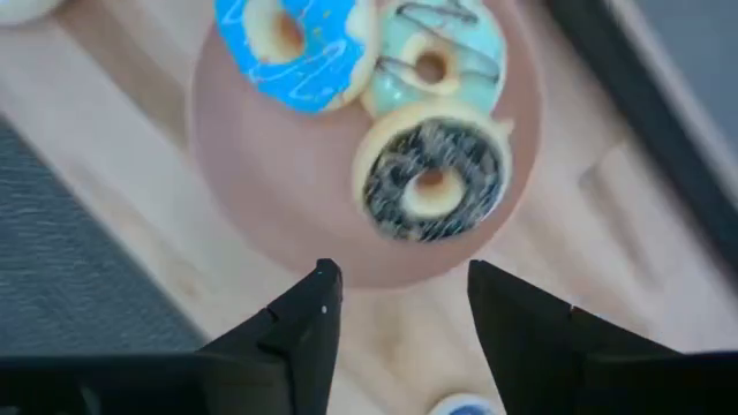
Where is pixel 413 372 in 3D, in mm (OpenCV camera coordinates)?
(28, 109, 249)

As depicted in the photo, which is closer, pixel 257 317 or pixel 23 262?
pixel 257 317

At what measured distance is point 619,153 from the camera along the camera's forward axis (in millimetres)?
237

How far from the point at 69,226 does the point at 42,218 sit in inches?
0.62

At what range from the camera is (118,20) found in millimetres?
208

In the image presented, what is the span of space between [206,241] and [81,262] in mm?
76

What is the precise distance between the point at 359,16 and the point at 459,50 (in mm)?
63

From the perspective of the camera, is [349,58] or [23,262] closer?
[349,58]

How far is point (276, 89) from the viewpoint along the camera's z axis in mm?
183

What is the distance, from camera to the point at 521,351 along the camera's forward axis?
77mm

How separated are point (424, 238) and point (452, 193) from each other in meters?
0.031

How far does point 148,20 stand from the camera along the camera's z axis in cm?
20.9

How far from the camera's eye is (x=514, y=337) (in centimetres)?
7.9

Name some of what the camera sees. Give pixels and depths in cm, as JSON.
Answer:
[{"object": "pale mint donut", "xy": [439, 60], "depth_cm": 19.2}, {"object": "dark-sprinkled donut", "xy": [432, 179], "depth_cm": 18.0}, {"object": "blue-iced donut", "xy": [298, 46], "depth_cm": 17.4}]

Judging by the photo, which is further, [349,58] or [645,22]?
[645,22]

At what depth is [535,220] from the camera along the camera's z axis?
0.787 ft

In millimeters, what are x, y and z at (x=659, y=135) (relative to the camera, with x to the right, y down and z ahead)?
(179, -47, 231)

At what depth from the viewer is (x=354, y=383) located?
9.74 inches
